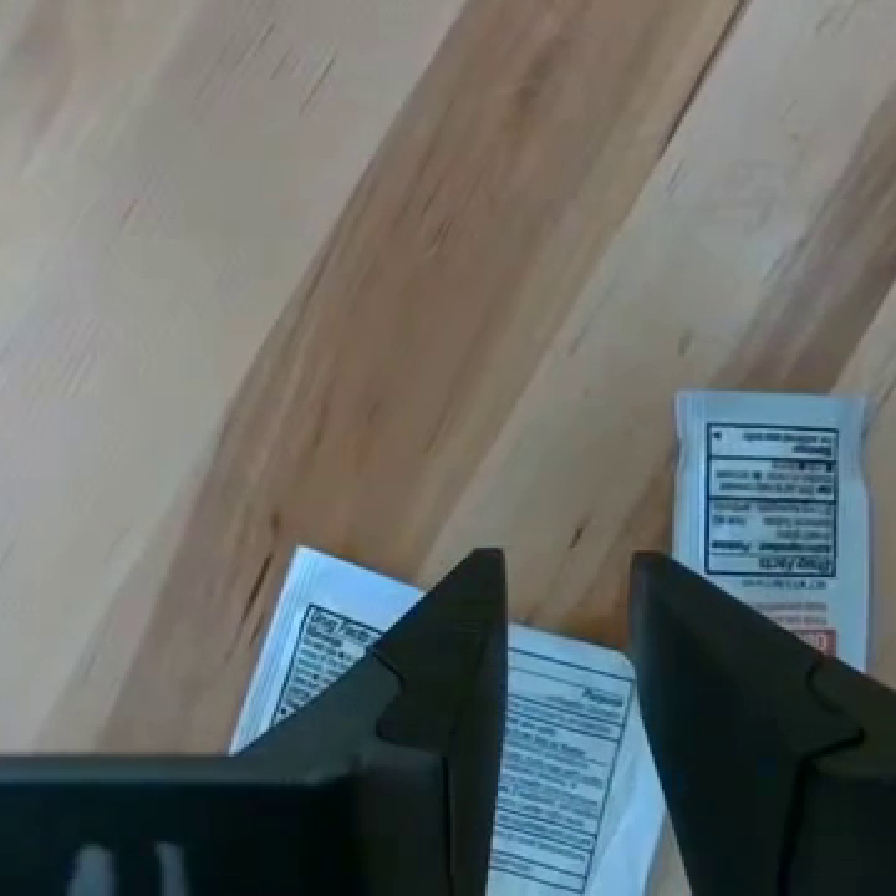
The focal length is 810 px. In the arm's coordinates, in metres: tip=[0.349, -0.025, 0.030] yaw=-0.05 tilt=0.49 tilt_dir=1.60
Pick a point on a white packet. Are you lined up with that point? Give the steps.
White packet: pixel (561, 750)
Going straight down, the gripper lands at: (571, 590)
Error right in the picture ≈ -0.002 m
Error up in the picture ≈ -0.026 m
Picture right, in the arm's axes = (cos(yaw), sin(yaw)) = (cos(-0.05), sin(-0.05)) = (0.999, -0.050)
Picture up, in the arm's axes = (-sin(yaw), cos(yaw)) = (0.050, 0.999)
Move = error right * picture right + error up * picture up = -0.002 * (0.999, -0.050) + (-0.026) * (0.050, 0.999) = (-0.003, -0.026) m
New position = tip + move = (0.349, -0.025) + (-0.003, -0.026) = (0.346, -0.051) m
Distance to move = sqrt((-0.003)^2 + (-0.026)^2) = 0.026 m
Lined up (within 0.02 m)? 0.026 >= 0.02, so no
